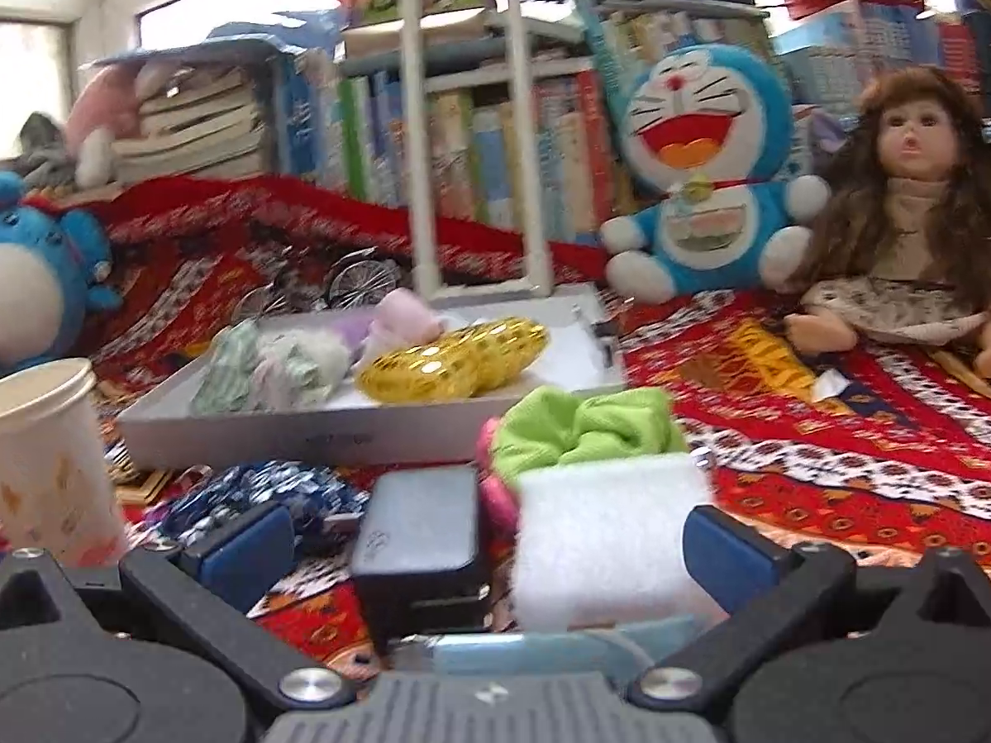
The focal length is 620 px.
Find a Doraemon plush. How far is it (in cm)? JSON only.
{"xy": [708, 173], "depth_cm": 49.2}
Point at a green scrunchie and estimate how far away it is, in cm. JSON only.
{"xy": [584, 429], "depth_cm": 22.7}
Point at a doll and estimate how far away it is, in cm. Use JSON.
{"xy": [915, 230], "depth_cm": 36.6}
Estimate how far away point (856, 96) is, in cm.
55.4
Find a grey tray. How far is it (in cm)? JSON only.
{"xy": [303, 433], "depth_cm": 30.9}
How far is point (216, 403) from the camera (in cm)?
32.6
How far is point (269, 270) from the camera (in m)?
0.609
